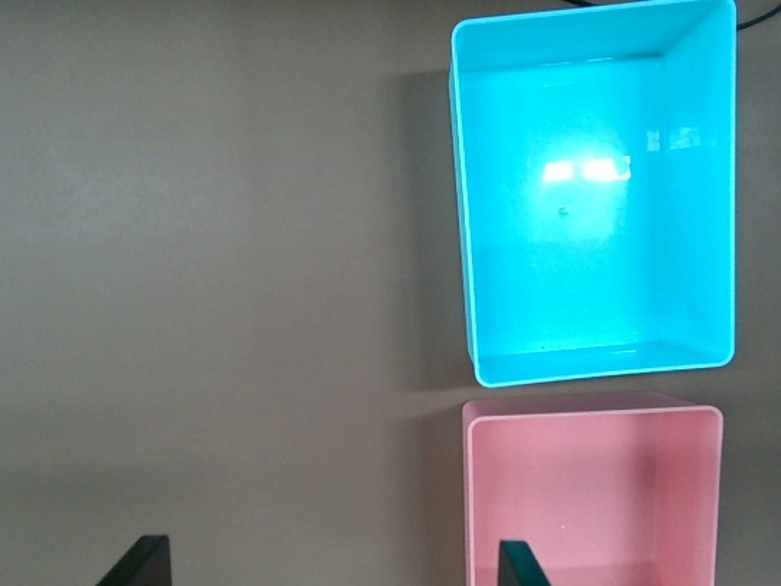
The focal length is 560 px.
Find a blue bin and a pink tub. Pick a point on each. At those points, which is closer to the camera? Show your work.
Blue bin: pixel (595, 111), depth ≈ 57.9 cm
Pink tub: pixel (605, 479), depth ≈ 63.7 cm
Compare the depths: 57.9 < 63.7
Closer to the camera: blue bin
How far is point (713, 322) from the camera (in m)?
0.532
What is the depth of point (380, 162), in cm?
58.7
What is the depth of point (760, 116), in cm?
57.5
